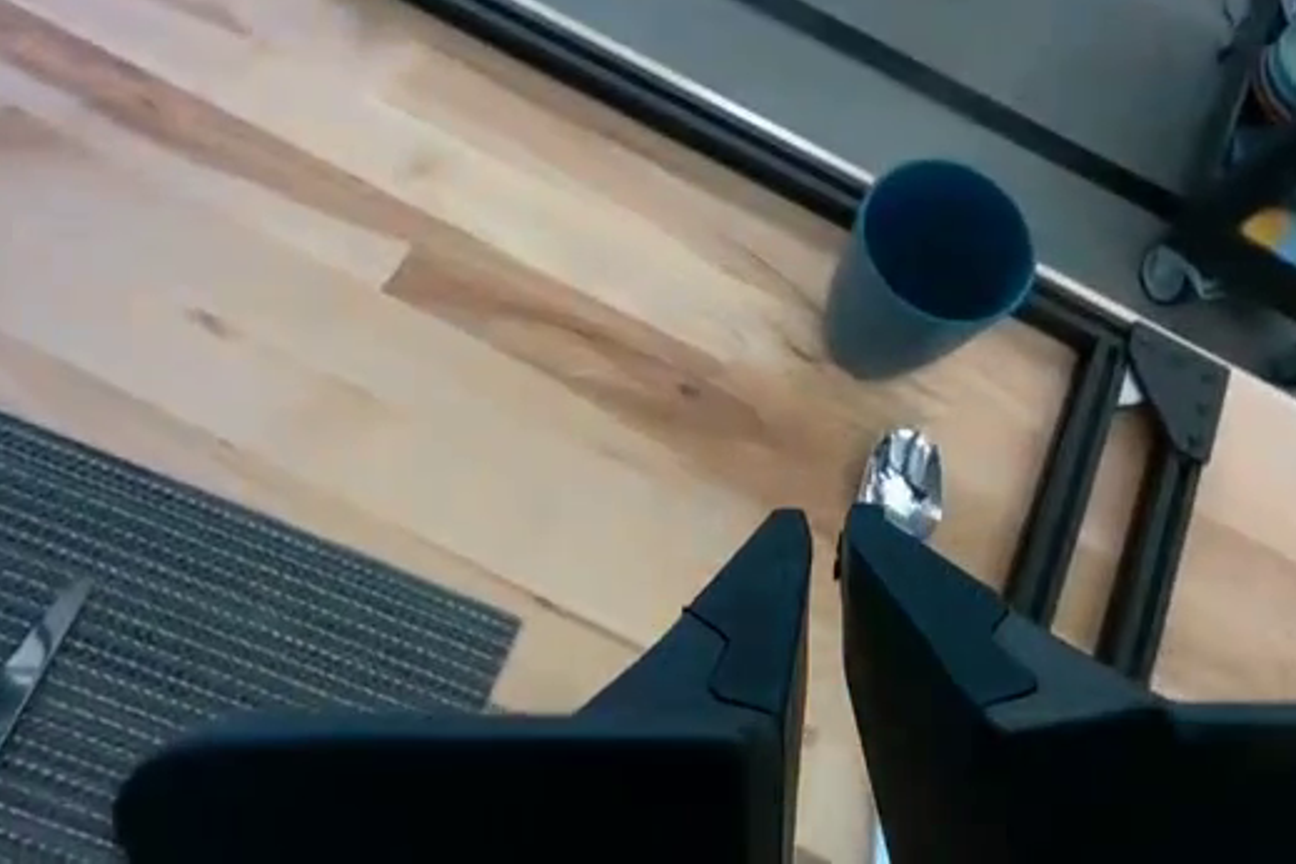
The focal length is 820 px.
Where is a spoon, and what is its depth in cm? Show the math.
Pixel: (905, 483)
Endpoints: (870, 460), (942, 496)
Apparent size = sqrt((942 - 870)**2 + (496 - 460)**2) = 80 px
Physical size ~ 4.0 cm
Depth = focal length * physical size / apparent size = 820 * 4.0 / 80 = 41.0 cm
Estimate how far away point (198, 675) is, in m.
0.325
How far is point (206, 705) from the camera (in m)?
0.322
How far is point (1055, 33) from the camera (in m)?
1.786
